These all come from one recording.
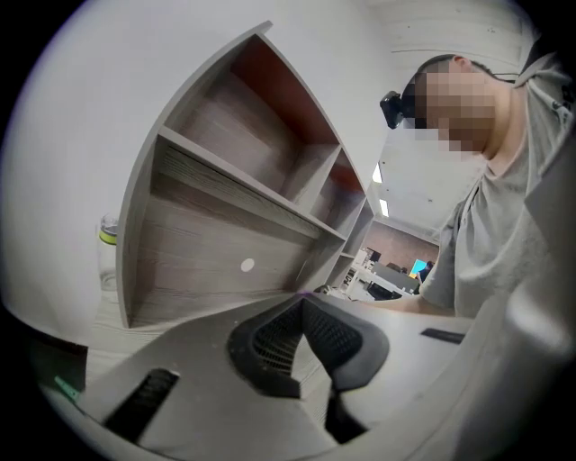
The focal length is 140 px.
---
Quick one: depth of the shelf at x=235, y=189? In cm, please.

29.8 centimetres from the camera.

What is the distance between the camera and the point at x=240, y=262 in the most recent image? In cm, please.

I'd estimate 39.2 centimetres.

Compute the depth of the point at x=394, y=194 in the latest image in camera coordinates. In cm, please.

Looks like 289.6 centimetres.

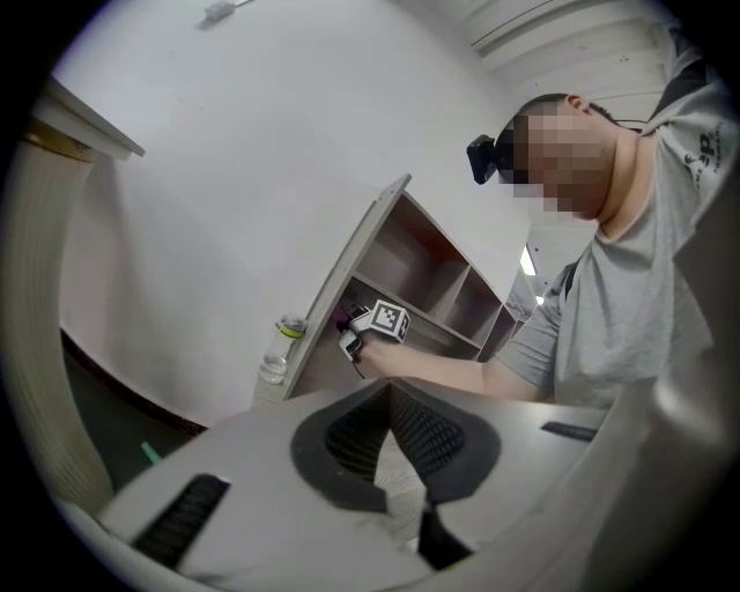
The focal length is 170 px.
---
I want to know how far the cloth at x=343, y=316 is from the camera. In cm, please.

Maybe 39.9 centimetres.

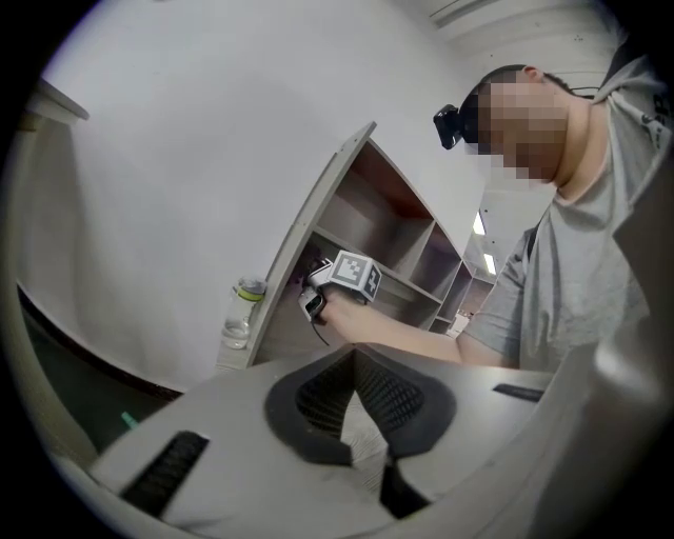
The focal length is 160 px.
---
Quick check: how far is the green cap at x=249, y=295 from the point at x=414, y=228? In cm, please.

I get 48.5 centimetres.

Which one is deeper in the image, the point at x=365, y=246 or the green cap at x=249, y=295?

That's the point at x=365, y=246.

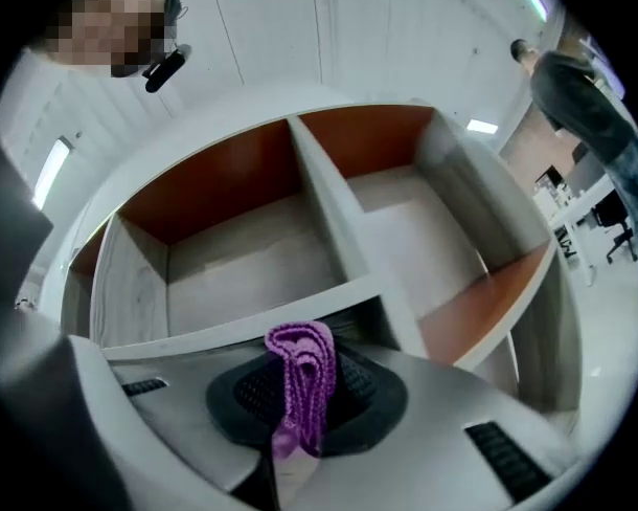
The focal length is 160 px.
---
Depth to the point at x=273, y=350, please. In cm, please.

Around 7.8 centimetres.

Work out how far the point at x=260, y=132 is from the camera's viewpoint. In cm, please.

Somewhere near 15.6 centimetres.

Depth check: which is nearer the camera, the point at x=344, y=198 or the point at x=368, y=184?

The point at x=344, y=198 is closest.

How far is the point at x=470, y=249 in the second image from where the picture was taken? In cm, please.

Close to 66.1 centimetres.

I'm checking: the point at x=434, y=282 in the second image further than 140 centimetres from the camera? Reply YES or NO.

NO

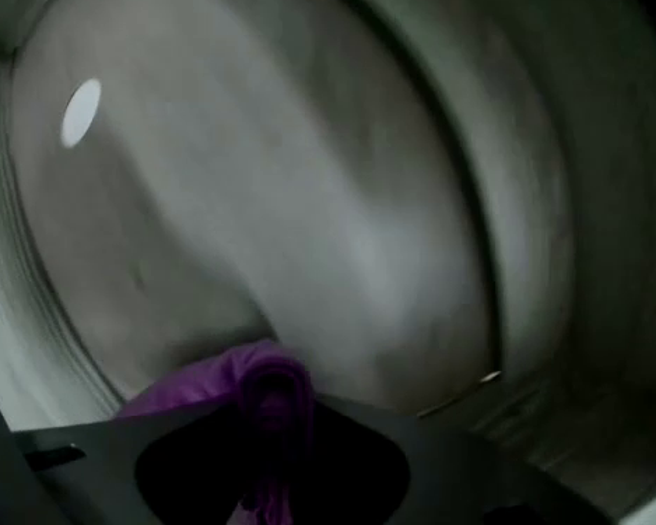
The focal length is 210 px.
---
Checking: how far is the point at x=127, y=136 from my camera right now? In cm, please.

Approximately 7.0 centimetres.

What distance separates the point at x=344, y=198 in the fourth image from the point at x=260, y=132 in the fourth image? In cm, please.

Straight line: 15.6 centimetres.

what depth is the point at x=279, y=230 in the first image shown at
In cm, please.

Looks like 44.6 centimetres.

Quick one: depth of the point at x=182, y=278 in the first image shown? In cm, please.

Estimated at 28.0 centimetres.

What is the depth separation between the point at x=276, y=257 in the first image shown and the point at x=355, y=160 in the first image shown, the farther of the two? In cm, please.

Something like 12.0 centimetres.

